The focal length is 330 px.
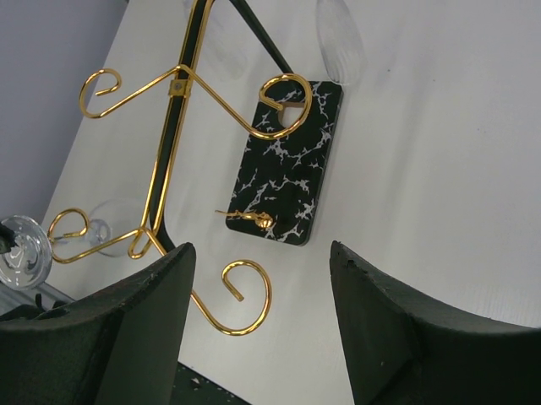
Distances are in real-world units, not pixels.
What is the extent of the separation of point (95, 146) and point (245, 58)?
391 mm

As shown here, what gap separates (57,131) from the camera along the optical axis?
0.79 metres

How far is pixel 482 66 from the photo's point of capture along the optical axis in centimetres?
45.4

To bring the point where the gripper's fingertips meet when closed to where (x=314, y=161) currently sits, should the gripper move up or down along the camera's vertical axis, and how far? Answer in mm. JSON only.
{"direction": "up", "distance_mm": 86}

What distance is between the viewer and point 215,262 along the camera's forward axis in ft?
1.80

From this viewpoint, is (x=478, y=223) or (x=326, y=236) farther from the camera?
(x=326, y=236)

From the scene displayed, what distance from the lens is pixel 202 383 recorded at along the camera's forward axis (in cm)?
51.0

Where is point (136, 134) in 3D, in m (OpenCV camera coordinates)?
(-0.280, -0.148, 0.689)

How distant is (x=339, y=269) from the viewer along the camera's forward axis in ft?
0.43

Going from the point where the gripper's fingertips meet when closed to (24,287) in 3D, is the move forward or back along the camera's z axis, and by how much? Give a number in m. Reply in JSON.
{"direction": "forward", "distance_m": 0.147}

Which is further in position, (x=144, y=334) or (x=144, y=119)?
(x=144, y=119)

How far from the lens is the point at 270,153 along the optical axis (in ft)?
1.75

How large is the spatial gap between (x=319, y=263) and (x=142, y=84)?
1.791 ft

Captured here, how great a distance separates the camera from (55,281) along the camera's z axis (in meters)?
0.69

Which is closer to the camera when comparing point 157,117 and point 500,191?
point 500,191

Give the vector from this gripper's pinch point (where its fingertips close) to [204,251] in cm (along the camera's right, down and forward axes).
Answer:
(-10.7, 5.9, 41.3)

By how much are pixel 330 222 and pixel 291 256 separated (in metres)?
0.08

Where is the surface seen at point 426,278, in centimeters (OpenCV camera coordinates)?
(20.2, 9.4, 42.5)

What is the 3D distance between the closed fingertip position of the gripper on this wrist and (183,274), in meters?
0.04

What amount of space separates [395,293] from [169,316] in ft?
0.23

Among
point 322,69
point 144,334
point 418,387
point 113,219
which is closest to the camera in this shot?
point 418,387

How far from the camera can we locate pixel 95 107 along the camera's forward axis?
766 mm

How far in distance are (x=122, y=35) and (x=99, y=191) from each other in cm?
38.7

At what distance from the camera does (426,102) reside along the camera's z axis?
1.553 ft

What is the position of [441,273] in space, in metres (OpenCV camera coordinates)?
(0.218, 0.087, 0.420)

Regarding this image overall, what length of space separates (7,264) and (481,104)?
57.7cm

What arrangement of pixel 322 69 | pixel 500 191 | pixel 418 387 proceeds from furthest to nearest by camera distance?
pixel 322 69
pixel 500 191
pixel 418 387
